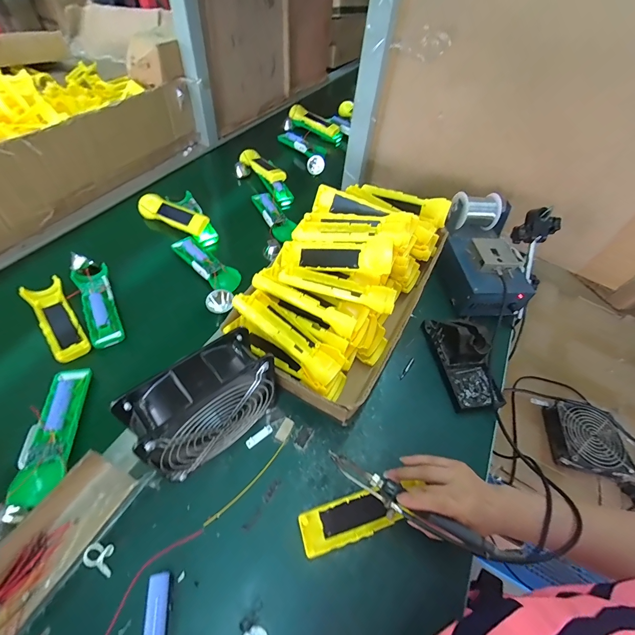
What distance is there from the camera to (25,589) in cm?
31.4

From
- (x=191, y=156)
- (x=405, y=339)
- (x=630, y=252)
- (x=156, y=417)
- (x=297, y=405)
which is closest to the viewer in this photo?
(x=156, y=417)

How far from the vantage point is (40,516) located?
0.33 m

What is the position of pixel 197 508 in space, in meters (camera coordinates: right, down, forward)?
(-0.139, 0.221, 0.372)

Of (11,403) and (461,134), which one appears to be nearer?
(11,403)

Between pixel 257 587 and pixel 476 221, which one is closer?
pixel 257 587

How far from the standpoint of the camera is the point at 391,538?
37.3cm

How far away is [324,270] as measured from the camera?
1.569ft

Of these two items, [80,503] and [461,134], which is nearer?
[80,503]

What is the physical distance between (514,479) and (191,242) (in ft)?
2.49

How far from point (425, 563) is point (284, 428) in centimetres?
22.0

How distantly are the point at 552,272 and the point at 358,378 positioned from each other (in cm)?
77.0

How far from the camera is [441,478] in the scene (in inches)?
14.31

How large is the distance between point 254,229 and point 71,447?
0.86 m

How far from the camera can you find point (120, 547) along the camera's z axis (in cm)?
34.4

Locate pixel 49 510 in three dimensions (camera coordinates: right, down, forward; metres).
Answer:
(-0.278, 0.200, 0.334)

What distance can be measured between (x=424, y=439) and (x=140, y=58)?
0.97 meters

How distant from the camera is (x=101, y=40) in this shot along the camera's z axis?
56.40 inches

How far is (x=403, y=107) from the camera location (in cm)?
73.3

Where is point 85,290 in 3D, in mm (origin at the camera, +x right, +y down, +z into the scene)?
(-377, -44, 524)

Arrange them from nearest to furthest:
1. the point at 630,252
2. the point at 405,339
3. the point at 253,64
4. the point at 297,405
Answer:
1. the point at 297,405
2. the point at 405,339
3. the point at 630,252
4. the point at 253,64

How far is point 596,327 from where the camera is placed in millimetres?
847

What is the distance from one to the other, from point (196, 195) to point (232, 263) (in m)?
0.25
